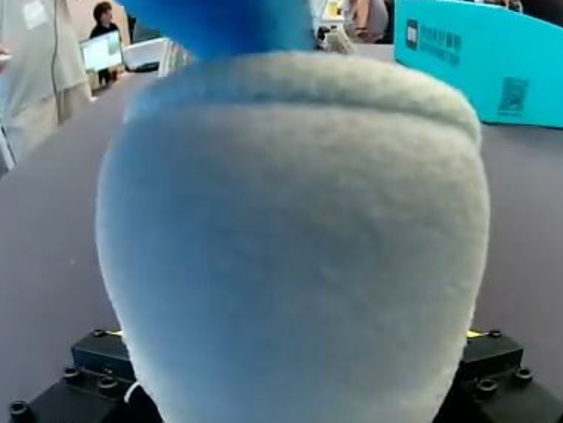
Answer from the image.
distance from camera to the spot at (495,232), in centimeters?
Around 16.7 centimeters
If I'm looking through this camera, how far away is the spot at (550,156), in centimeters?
Around 23.6 centimeters
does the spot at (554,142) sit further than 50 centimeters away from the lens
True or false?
False
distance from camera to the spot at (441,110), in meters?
Around 0.046 meters
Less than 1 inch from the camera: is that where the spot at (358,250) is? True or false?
False
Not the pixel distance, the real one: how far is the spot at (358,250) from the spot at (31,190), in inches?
Around 14.7 inches
